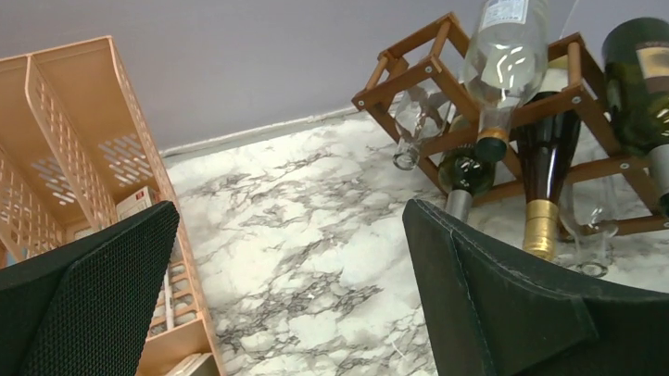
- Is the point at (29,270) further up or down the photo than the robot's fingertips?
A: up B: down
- B
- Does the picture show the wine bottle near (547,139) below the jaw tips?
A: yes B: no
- B
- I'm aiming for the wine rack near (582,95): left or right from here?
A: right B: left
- A
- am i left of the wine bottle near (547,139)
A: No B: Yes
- B
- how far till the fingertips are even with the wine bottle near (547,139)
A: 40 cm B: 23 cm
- B
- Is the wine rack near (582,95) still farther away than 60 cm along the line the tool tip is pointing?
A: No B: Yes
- A
